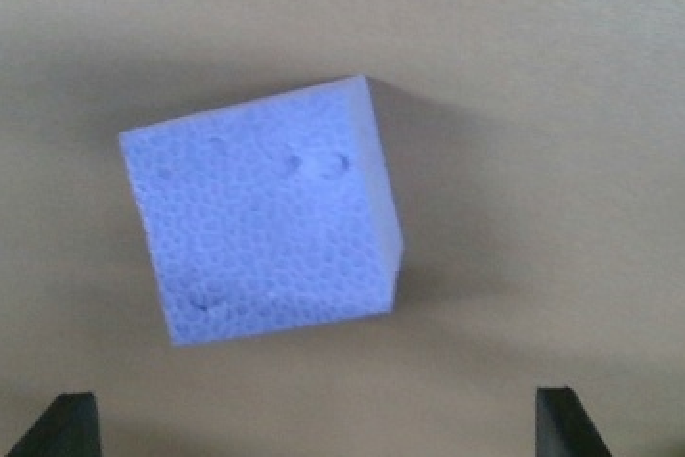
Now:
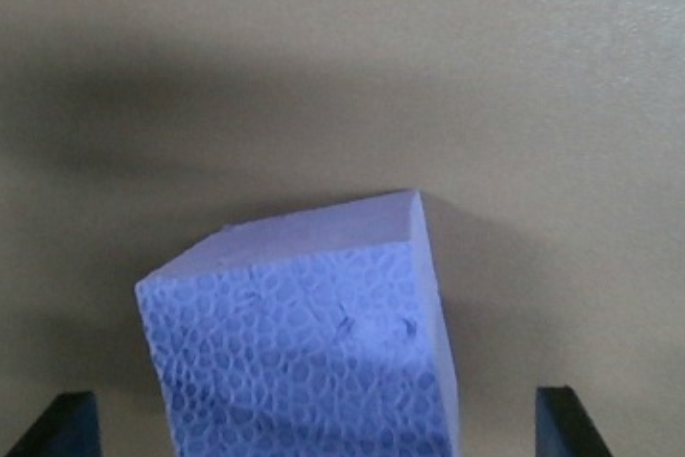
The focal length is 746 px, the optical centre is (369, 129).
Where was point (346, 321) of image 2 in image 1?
[292, 158]
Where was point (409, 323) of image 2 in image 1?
[344, 157]
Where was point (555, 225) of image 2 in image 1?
[483, 103]
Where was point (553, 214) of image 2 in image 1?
[481, 93]
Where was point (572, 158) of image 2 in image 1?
[496, 43]
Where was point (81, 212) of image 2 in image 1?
[74, 105]
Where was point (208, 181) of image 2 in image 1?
[183, 74]
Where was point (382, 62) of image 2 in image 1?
out of view
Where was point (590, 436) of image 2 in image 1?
on the gripper
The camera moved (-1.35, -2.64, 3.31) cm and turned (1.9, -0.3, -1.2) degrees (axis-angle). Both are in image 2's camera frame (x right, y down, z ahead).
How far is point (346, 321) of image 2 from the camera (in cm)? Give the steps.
Same point in image 1: (292, 158)
Lens distortion: small
Corrected for the turn = (292, 158) rotated by (-1.9, 0.3, 1.2) degrees = (295, 181)
Disparity in y = 181 - 321 = -140 px
Pixels from centre = 181 - 129 = 52 px
Depth = (focal length · move down - pixels from centre · move ahead) / disparity = (746 · (-2.64) - 52 · 3.31) / (-140) = (-1969.44 - 172.12) / (-140) = -2141.56 / (-140) = 15.3 cm
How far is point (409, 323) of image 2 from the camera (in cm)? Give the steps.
Same point in image 1: (344, 157)
Lens distortion: small
Corrected for the turn = (344, 157) rotated by (-1.9, 0.3, 1.2) degrees = (347, 181)
Disparity in y = 181 - 323 = -142 px
Pixels from centre = 181 - 129 = 52 px
Depth = (focal length · move down - pixels from centre · move ahead) / disparity = (746 · (-2.64) - 52 · 3.31) / (-142) = (-1969.44 - 172.12) / (-142) = -2141.56 / (-142) = 15.1 cm
